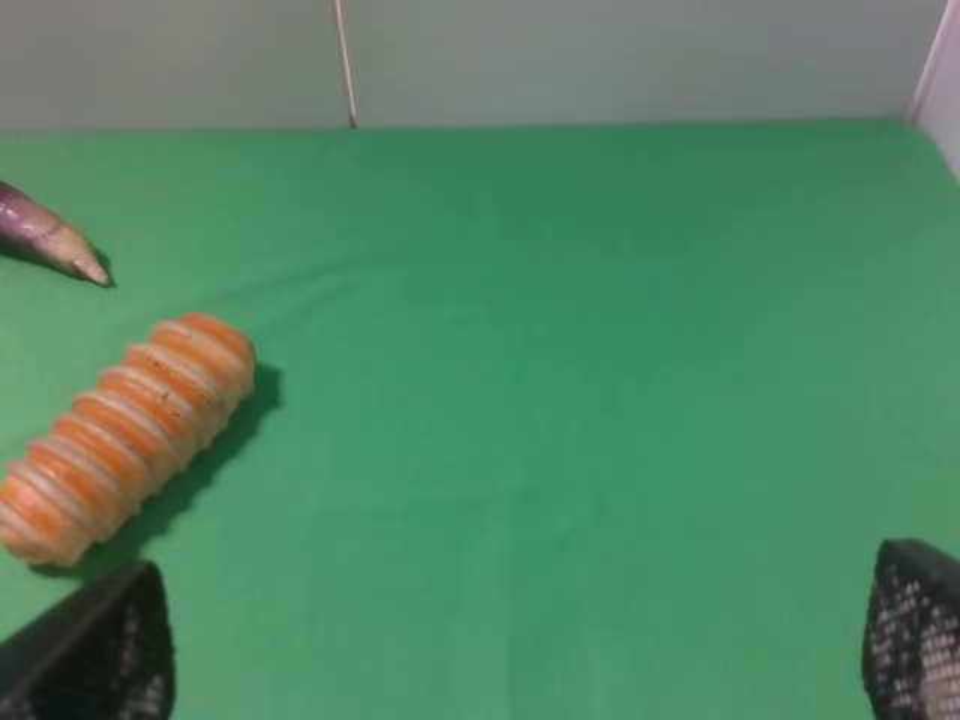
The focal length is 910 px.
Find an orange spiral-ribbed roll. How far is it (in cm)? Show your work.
Position in the image: (158, 405)
Edge pixels: (81, 395), (165, 484)
Apparent size = √((165 − 81)² + (484 − 395)²) = 122 px
True size ≈ 5.6 cm
Depth = focal length × true size / apparent size = 910 × 5.6 / 122 = 41.8 cm
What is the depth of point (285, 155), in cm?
64.8
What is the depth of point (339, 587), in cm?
40.8
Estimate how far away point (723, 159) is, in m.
0.649
